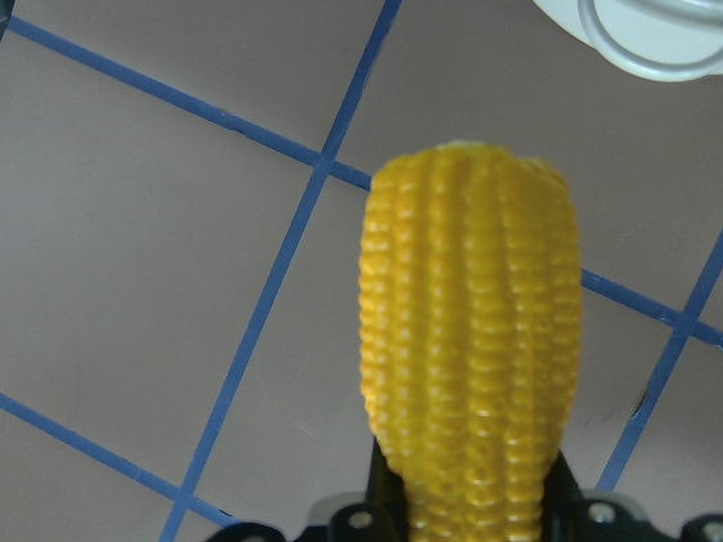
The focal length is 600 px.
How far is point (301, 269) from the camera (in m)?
0.375
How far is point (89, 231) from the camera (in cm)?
39.0
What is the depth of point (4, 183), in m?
0.396
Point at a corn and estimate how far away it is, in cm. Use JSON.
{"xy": [470, 259], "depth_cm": 13.0}
